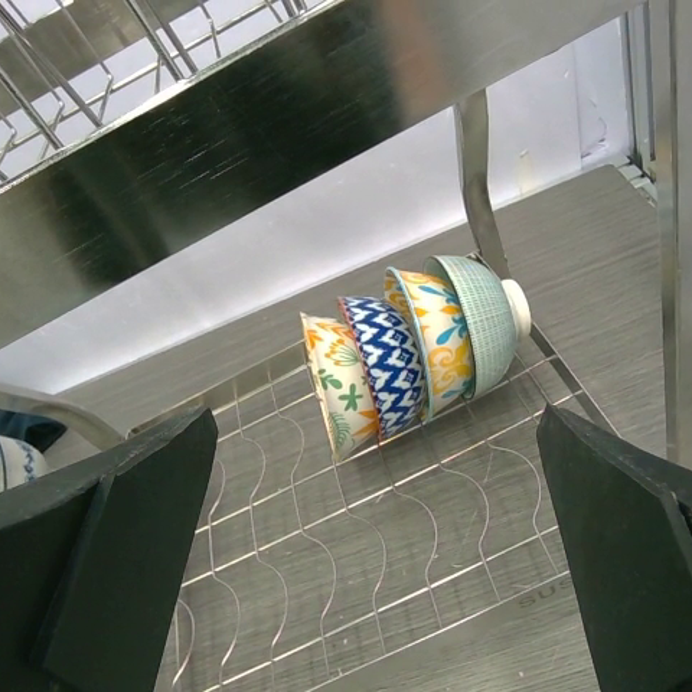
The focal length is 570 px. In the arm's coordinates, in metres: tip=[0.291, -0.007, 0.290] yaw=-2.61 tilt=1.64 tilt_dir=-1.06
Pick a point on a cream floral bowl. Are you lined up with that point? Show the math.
Cream floral bowl: at (348, 407)
Spot straight below the gripper: (554, 684)
Error right in the image ≈ -0.091 m
Error up in the image ≈ 0.152 m
Image right, in the arm's axes = (cos(yaw), sin(yaw)) = (cos(-2.61), sin(-2.61)) = (-0.862, -0.507)
Image up, in the arm's axes = (-sin(yaw), cos(yaw)) = (0.507, -0.862)
Move = error right × image right + error up × image up = -0.091 × (-0.862, -0.507) + 0.152 × (0.507, -0.862) = (0.156, -0.085) m
Target = tip + move = (0.291, -0.007) + (0.156, -0.085) = (0.447, -0.092) m
Length of the move = √(0.156² + (-0.085)²) = 0.178 m
Lined up (within 0.02 m)? 0.178 ≥ 0.02, so no
